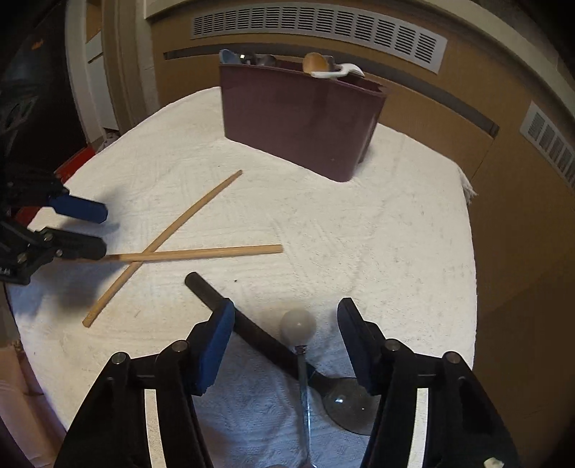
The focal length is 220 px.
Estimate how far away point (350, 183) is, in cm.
22.6
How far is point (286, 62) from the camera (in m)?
0.211
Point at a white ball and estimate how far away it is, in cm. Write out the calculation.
Pixel: (298, 325)
Edge pixels: (280, 330), (316, 324)
Size in the image = sqrt((316 - 280)^2 + (330 - 324)^2) = 36 px
True size ≈ 2.3 cm
Distance from the camera = focal length * true size / size in the image = 220 * 2.3 / 36 = 14.1 cm
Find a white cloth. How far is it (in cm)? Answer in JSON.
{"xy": [386, 238], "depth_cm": 18.6}
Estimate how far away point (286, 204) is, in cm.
19.9
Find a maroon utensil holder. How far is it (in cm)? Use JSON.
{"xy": [318, 124], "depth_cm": 18.7}
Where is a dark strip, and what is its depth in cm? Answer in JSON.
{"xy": [372, 67], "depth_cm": 29.0}
